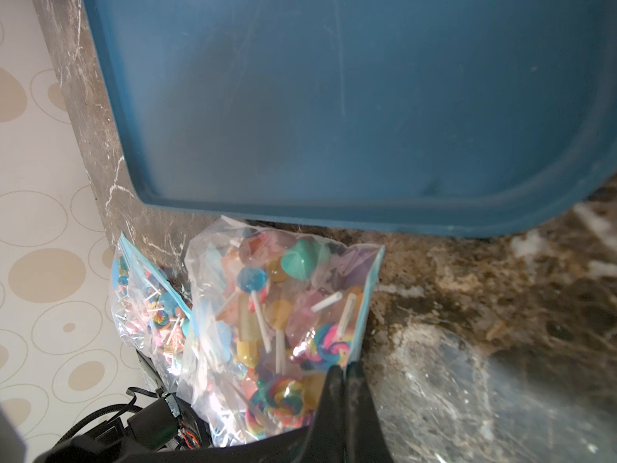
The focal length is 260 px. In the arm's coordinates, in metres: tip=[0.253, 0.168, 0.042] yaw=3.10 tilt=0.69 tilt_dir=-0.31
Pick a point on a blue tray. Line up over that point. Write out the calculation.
Blue tray: pixel (337, 120)
Spot straight below the gripper: (392, 329)
Offset right in the picture ≈ -0.027 m
Offset up in the picture ≈ 0.085 m
Picture right, in the arm's axes = (cos(yaw), sin(yaw)) = (cos(3.10), sin(3.10)) = (-0.999, 0.042)
Picture up, in the arm's axes = (-sin(yaw), cos(yaw)) = (-0.042, -0.999)
Move = offset right × picture right + offset up × picture up = -0.027 × (-0.999, 0.042) + 0.085 × (-0.042, -0.999) = (0.023, -0.086) m
Target = tip + move = (0.253, 0.168) + (0.023, -0.086) = (0.276, 0.082) m
Distance to move = √(0.023² + (-0.086)²) = 0.089 m
Lined up already (within 0.02 m)? 0.089 ≥ 0.02, so no
